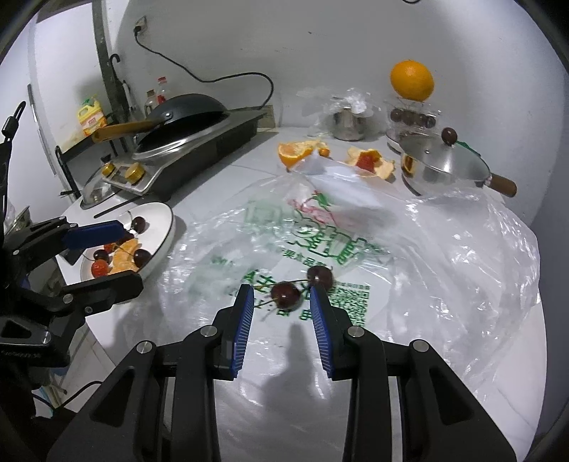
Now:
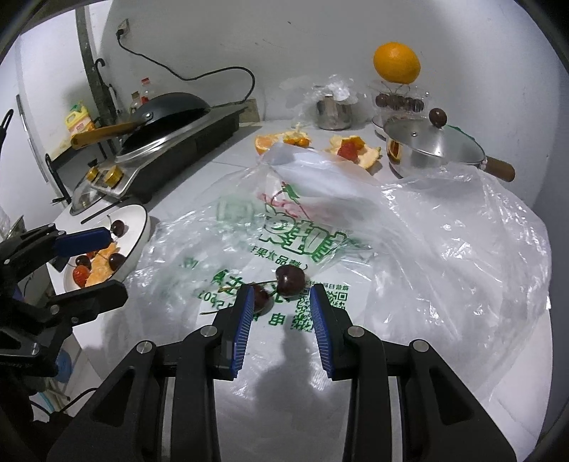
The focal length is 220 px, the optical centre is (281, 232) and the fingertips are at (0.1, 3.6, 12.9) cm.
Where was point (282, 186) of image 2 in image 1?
[312, 194]
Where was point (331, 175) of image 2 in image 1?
[360, 187]
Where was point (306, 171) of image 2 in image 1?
[337, 182]
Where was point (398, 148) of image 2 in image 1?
[411, 163]
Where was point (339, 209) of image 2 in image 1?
[364, 218]
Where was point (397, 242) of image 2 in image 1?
[414, 249]
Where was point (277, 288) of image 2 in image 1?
[308, 286]
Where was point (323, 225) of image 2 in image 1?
[346, 231]
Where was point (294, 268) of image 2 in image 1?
[324, 269]
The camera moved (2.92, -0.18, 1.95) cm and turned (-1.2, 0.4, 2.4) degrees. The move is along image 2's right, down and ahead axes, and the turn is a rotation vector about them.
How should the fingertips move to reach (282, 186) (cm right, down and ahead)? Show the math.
Match in image 1: (312, 194)
Lens distortion: small
Without the rotation = (312, 194) rotated by (1.2, -0.4, -2.4) degrees = (309, 188)
Parallax in x = 309 - 282 = 27 px
Pixels from centre = 309 - 281 = 28 px
Depth = (focal length * move right - pixels from centre * move ahead) / parallax = (220 * 2.92 - 28 * 1.95) / 27 = (642.4 - 54.6) / 27 = 587.8 / 27 = 21.8 cm
Right of the camera = (x - centre x) * depth / focal length = (282 - 281) * 21.8 / 220 = 0.1 cm
Down from the camera = (y - centre y) * depth / focal length = (186 - 232) * 21.8 / 220 = -4.6 cm
Offset = (right, down, depth) - fingertips = (0.1, -4.6, 21.8) - (0.1, 3.6, 12.9) = (0.0, -8.2, 8.9) cm
Would closing now pinch that exact spot? no
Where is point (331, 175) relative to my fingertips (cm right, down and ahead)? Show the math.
Match in image 1: (360, 187)
Lens distortion: too large to triangulate
Depth by eye ≈ 18.0 cm
Right of the camera ≈ 4.3 cm
Down from the camera ≈ -4.9 cm
Offset = (right, down, depth) - fingertips = (4.3, -4.9, 18.0) - (0.1, 3.6, 12.9) = (4.2, -8.5, 5.1) cm
Would closing now pinch that exact spot? no
